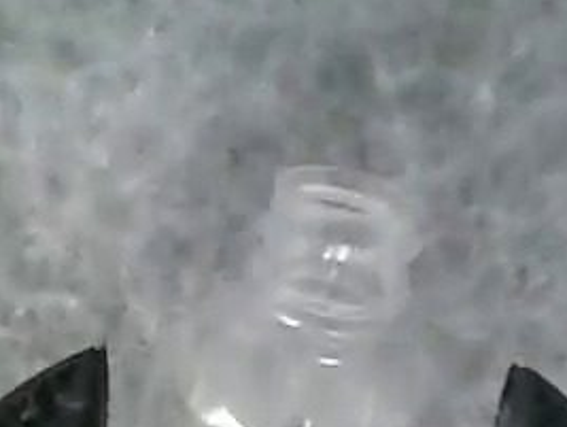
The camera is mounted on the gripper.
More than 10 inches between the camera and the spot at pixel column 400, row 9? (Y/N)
N.
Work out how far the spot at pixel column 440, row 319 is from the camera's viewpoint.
Approximately 5.7 inches.
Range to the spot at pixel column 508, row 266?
Approximately 5.6 inches.
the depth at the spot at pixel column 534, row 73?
Approximately 5.2 inches.
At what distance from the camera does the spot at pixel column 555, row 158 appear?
Approximately 5.4 inches.
